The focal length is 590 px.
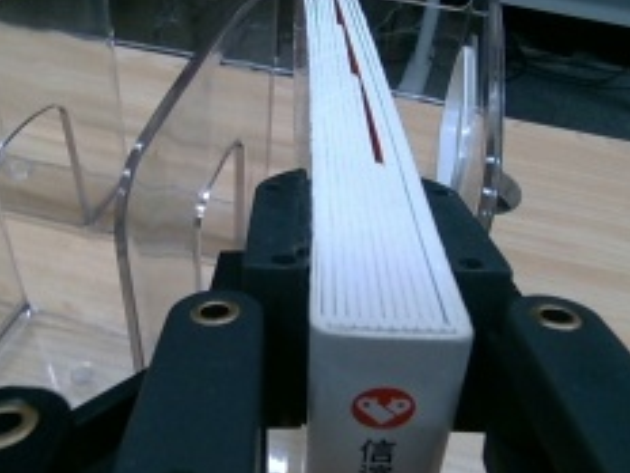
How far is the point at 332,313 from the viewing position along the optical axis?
0.070 metres

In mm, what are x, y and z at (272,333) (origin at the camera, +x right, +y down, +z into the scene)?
(-6, 13, 79)

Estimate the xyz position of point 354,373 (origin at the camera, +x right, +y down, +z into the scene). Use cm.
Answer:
(0.5, 1.6, 7.0)

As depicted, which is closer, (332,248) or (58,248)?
(332,248)

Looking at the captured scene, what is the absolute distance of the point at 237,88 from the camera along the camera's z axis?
0.696 ft

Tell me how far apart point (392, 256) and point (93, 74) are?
224mm

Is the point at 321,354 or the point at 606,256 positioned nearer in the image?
the point at 321,354

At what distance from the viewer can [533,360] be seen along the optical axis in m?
0.067

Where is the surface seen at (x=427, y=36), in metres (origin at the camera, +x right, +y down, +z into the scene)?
(0.043, -0.077, 0.223)

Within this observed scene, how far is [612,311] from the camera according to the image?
0.926 feet

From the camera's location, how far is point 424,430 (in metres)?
0.076

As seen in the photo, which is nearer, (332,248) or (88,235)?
(332,248)

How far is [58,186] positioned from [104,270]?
6.9 cm

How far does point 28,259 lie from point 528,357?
0.864 feet

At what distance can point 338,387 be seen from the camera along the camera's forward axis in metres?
0.071

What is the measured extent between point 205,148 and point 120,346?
4.01 inches

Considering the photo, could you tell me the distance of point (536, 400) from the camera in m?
0.066

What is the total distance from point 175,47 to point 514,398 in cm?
23.0

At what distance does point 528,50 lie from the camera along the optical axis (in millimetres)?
1916

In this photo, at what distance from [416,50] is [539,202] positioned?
0.152 meters

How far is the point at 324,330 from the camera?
0.068 m

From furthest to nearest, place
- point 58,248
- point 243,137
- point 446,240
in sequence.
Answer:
point 58,248, point 243,137, point 446,240

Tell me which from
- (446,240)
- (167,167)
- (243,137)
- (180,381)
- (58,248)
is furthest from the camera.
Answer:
(58,248)
